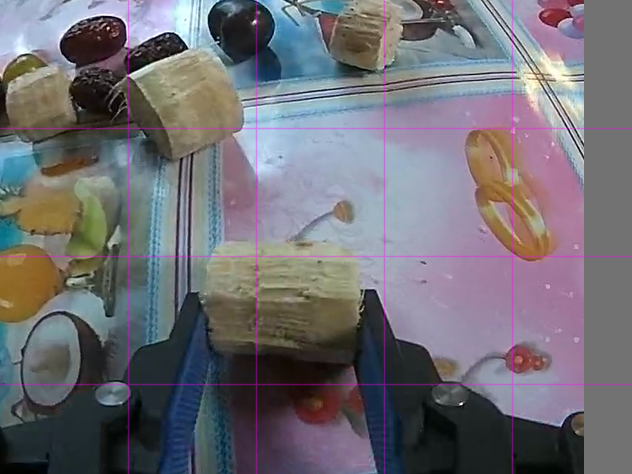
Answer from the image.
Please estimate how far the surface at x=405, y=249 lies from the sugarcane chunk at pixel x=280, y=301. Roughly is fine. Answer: 5 centimetres or so.
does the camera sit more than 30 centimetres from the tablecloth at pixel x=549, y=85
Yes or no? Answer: No
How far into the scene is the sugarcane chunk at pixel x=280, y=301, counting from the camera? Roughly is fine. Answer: 10 centimetres.
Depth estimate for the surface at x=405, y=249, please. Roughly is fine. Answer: About 13 centimetres.
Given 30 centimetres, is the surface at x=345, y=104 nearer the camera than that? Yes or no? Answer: Yes
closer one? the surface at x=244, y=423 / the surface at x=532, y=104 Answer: It looks like the surface at x=244, y=423 is nearer.
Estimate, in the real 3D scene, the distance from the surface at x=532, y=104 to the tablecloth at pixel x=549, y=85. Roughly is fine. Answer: 2 centimetres or so.
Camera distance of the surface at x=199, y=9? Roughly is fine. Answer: Maybe 20 centimetres.
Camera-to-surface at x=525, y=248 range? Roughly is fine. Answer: It's 13 centimetres away.
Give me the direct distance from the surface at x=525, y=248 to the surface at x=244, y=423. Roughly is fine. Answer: It comes to 9 centimetres.
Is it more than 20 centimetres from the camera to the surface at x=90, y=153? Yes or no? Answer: No
